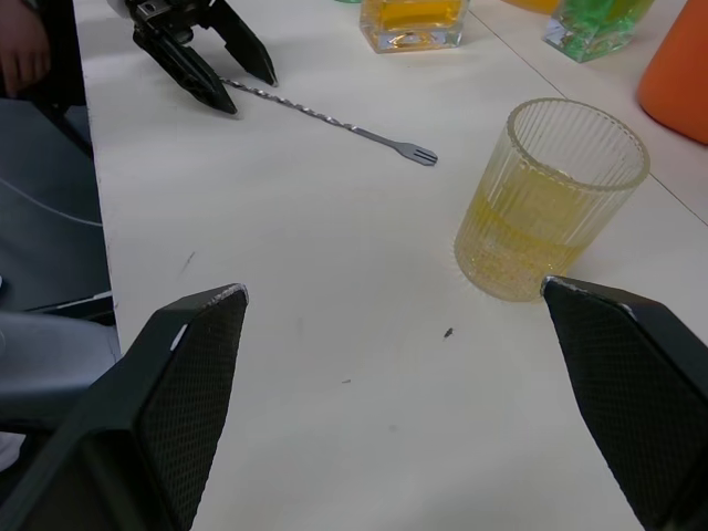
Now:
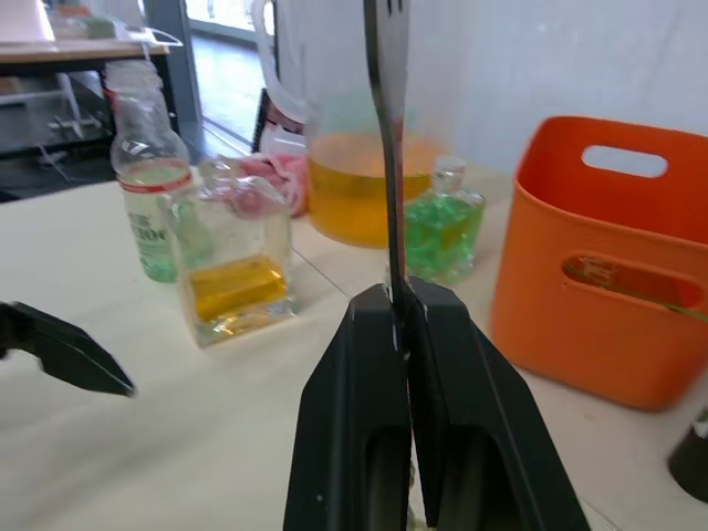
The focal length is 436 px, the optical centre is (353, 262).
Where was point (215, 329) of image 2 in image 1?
[389, 40]
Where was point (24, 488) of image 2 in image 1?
[261, 106]
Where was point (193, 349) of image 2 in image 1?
[370, 51]
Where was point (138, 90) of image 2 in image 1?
out of view
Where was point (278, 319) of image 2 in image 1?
[440, 46]
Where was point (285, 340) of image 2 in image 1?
[447, 62]
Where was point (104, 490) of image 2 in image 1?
[316, 119]
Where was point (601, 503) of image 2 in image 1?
[703, 215]
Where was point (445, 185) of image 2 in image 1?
out of view
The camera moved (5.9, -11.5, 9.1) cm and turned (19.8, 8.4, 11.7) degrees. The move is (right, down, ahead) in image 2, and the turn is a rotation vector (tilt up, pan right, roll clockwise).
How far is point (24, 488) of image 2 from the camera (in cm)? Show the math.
Match in image 1: (261, 106)
Lens distortion: small
With the camera's turn undone = (261, 106) rotated by (-19.8, -8.4, -11.7) degrees = (184, 287)
Parallax in y = 287 − 488 = -201 px
Pixels from centre = 287 − 262 = 25 px
Depth = (focal length × move down − pixels from centre × move ahead) ÷ parallax = (436 × (-11.5) − 25 × 9.1) ÷ (-201) = (-5014 − 227.5) ÷ (-201) = -5241.5 ÷ (-201) = 26.1 cm
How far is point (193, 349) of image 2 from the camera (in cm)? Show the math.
Match in image 1: (370, 51)
Lens distortion: small
With the camera's turn undone = (370, 51) rotated by (-19.8, -8.4, -11.7) degrees = (282, 221)
Parallax in y = 221 − 349 = -128 px
Pixels from centre = 221 − 262 = -41 px
Depth = (focal length × move down − pixels from centre × move ahead) ÷ parallax = (436 × (-11.5) − (-41) × 9.1) ÷ (-128) = (-5014 − (-373.1)) ÷ (-128) = -4640.9 ÷ (-128) = 36.3 cm
